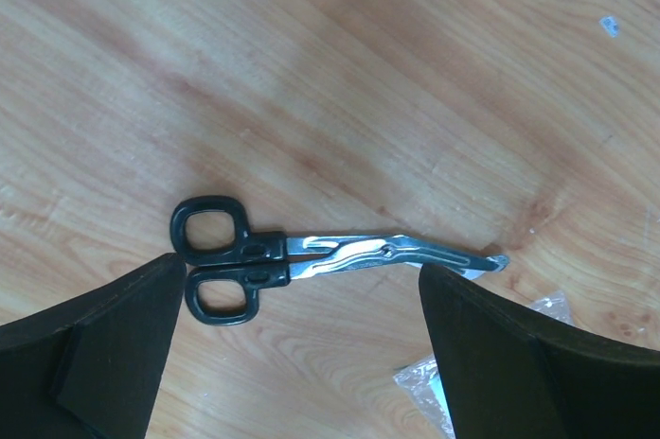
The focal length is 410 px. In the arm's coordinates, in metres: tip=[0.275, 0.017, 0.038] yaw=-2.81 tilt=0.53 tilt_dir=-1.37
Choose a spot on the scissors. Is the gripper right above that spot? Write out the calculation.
Scissors: at (251, 263)
Where the gripper would land: (296, 237)
Gap right in the picture ≈ -0.019 m
Gap up in the picture ≈ -0.012 m
Picture right, in the arm's axes = (cos(yaw), sin(yaw)) = (cos(-2.81), sin(-2.81)) = (-0.946, -0.326)
Picture up, in the arm's axes = (-sin(yaw), cos(yaw)) = (0.326, -0.946)
Move = gap right · picture right + gap up · picture up = -0.019 · (-0.946, -0.326) + (-0.012) · (0.326, -0.946) = (0.014, 0.018) m
Goal = tip + move = (0.275, 0.017) + (0.014, 0.018) = (0.289, 0.035) m
Length of the move = √(0.014² + 0.018²) = 0.023 m
Lined up (within 0.02 m)? 0.023 ≥ 0.02, so no
